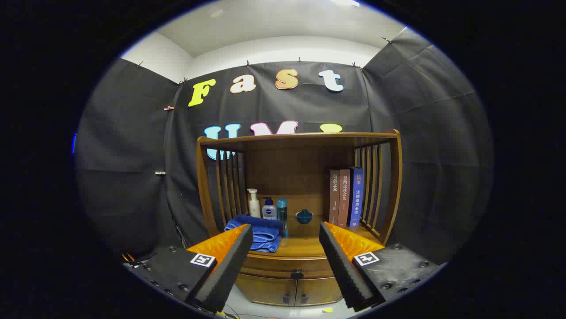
the point at [178, 156]/the point at [239, 210] closer to camera = point at [239, 210]
closer one (the point at [230, 89], the point at [272, 235]) = point at [272, 235]
depth to the point at [401, 174] (mm) = 304
the point at [199, 74] depth estimate (mm) = 1133
the point at [219, 70] depth from viewpoint (mm) = 1126
